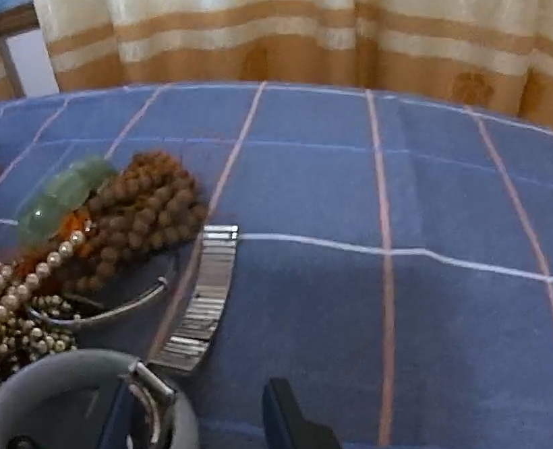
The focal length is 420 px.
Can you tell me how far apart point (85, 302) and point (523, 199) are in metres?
0.252

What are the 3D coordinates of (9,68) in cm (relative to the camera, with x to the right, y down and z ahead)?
(-58.8, -39.1, 76.3)

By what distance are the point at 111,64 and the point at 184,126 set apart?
0.544 m

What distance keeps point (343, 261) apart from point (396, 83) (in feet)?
1.820

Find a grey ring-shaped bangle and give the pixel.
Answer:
(42, 384)

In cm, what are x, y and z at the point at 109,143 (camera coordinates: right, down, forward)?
(-11.9, -6.3, 28.3)

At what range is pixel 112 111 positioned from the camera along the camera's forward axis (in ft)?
1.055

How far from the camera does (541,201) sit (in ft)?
0.748

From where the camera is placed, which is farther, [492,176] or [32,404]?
[492,176]

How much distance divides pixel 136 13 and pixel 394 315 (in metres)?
0.625

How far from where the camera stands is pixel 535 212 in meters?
0.219

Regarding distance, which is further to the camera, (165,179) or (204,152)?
(204,152)

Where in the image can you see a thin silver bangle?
(130,303)

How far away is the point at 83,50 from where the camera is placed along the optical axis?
0.670 metres

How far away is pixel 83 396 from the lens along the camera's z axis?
0.132 metres

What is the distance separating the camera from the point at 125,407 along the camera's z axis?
3.62 inches

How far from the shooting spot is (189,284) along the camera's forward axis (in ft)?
0.580

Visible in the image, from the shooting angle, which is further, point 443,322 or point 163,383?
point 443,322

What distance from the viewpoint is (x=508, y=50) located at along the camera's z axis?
534 mm

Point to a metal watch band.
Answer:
[204, 296]
